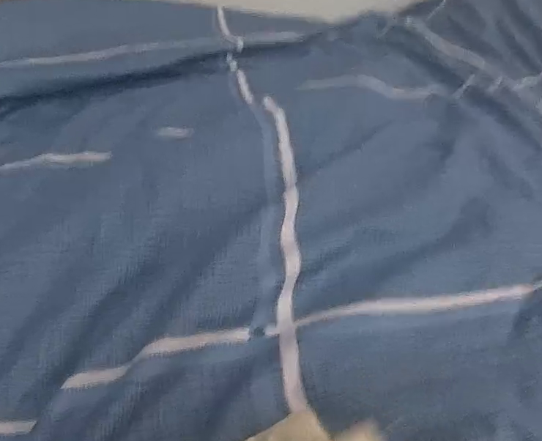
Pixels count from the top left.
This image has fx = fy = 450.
If I drew a straight line from the point at 106,80 to the point at 188,158, how long would it be?
1: 8 centimetres
2: 15 centimetres
3: 29 centimetres
4: 56 centimetres
Answer: 3: 29 centimetres
Is the point at 188,158 farther from the camera than the point at 180,125, or is it the other way around?
1: the point at 180,125
2: the point at 188,158
Answer: 1: the point at 180,125
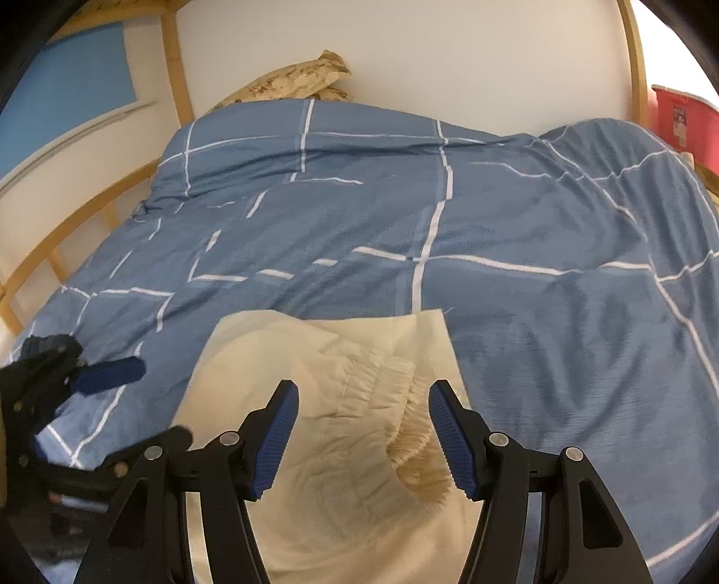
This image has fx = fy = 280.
If I drew a straight line from the point at 148,365 to the point at 490,157, how long would it be?
1: 34 centimetres
2: 75 centimetres
3: 164 centimetres
Answer: 2: 75 centimetres
Is the point at 135,318 farther from the camera than the point at 234,184, or is it the other way around?
1: the point at 234,184
2: the point at 135,318
Answer: 1: the point at 234,184
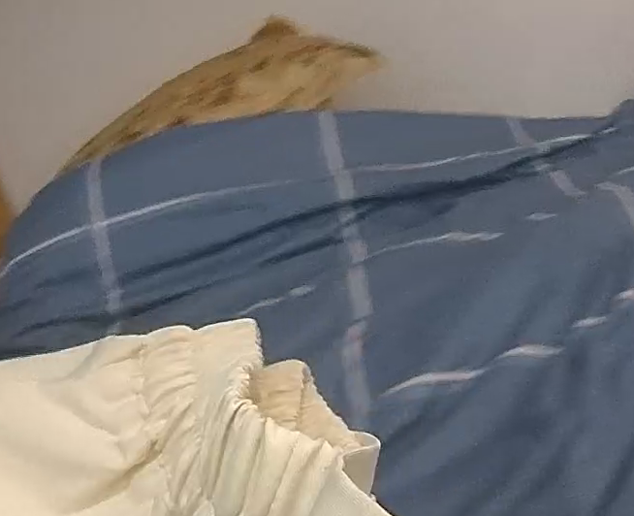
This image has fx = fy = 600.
If I drew a straight line from the point at 165,467 to the point at 565,423, how long would it be?
1: 17 centimetres
2: 32 centimetres
Answer: 2: 32 centimetres
Is the point at 107,410 farther from the camera than the point at 565,423, or is it the other way around?
1: the point at 107,410
2: the point at 565,423
Answer: 2: the point at 565,423
